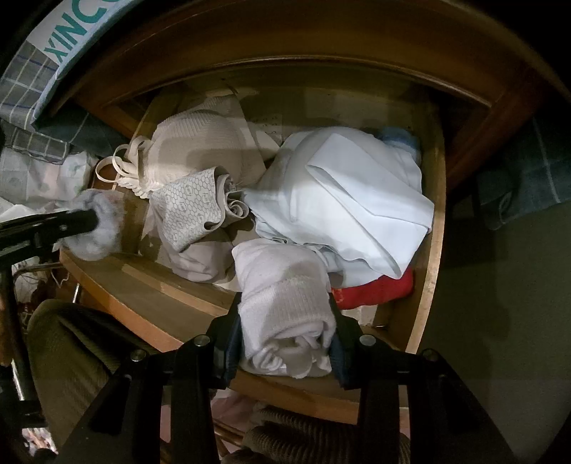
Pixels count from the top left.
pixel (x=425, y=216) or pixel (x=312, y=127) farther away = pixel (x=312, y=127)
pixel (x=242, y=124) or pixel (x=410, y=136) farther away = pixel (x=242, y=124)
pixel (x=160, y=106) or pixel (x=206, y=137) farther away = pixel (x=160, y=106)
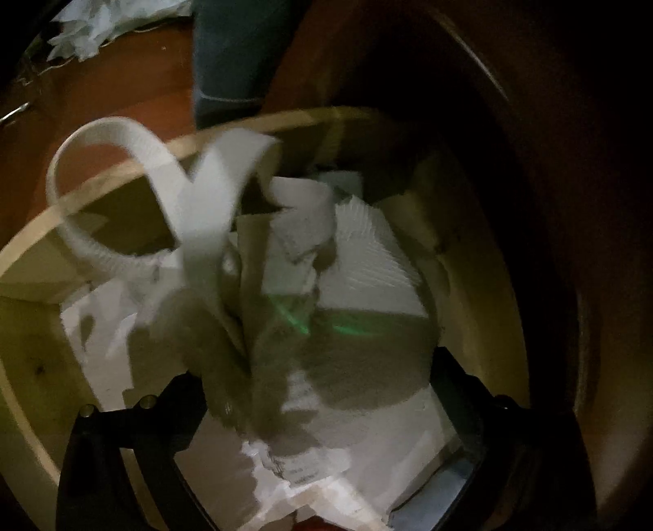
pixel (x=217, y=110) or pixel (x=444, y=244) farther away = pixel (x=444, y=244)
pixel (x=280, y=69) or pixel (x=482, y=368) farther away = pixel (x=482, y=368)
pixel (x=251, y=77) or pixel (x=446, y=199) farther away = pixel (x=446, y=199)
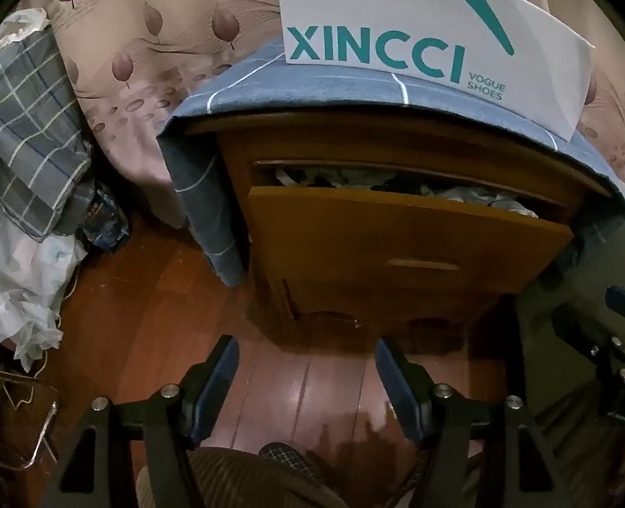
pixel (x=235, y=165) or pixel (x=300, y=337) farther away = pixel (x=300, y=337)
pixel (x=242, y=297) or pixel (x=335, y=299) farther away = pixel (x=242, y=297)
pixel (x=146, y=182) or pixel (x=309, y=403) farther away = pixel (x=146, y=182)
